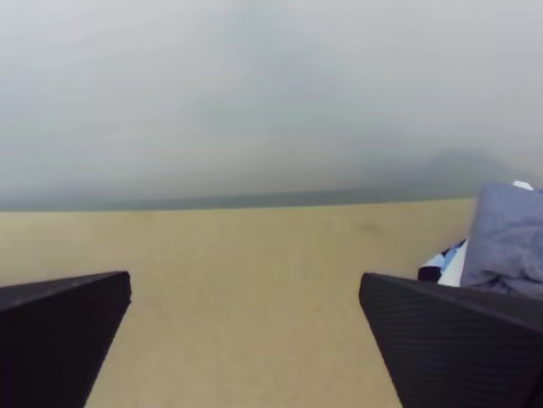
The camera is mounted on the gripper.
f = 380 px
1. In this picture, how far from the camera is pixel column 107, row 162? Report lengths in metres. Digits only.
0.491
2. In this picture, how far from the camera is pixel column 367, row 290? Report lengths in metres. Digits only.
0.107
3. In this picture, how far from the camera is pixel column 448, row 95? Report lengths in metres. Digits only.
0.430
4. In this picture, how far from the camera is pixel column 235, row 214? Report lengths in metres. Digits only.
0.492
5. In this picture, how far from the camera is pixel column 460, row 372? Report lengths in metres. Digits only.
0.062
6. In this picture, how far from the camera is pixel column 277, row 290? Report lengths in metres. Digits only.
0.418
